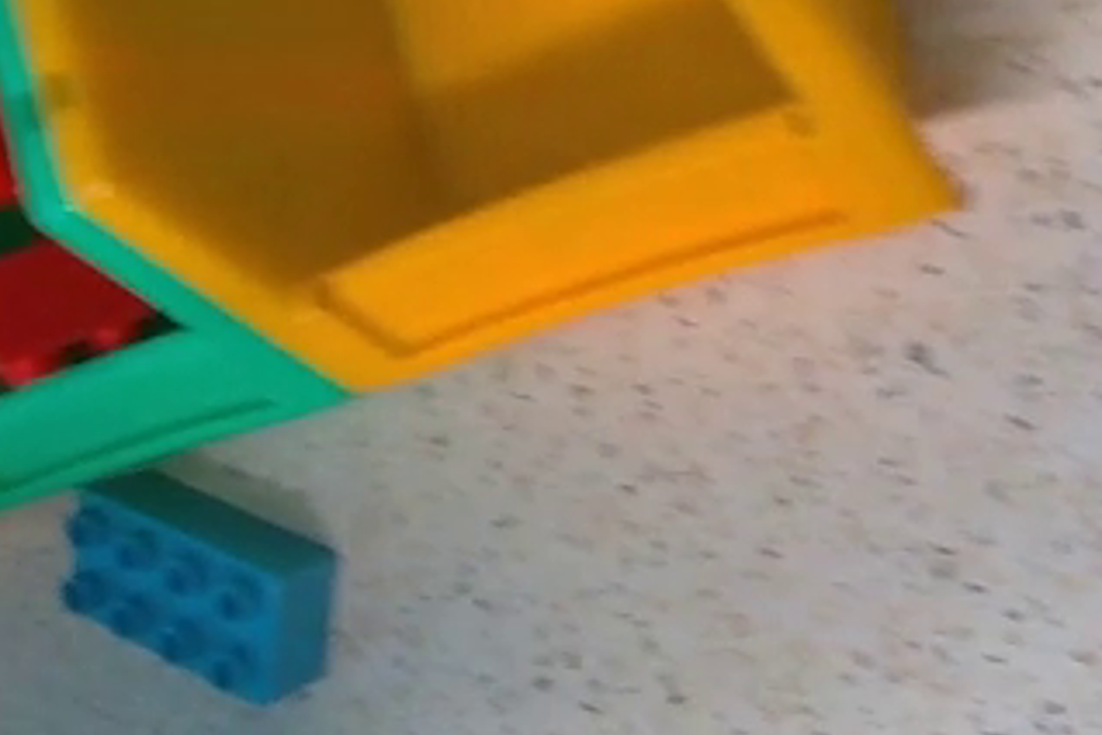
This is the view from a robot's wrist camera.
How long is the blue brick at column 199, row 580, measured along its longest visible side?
Maybe 6.7 cm.
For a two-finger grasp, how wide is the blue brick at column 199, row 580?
Maybe 3.6 cm.
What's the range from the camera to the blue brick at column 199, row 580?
29.3 cm.
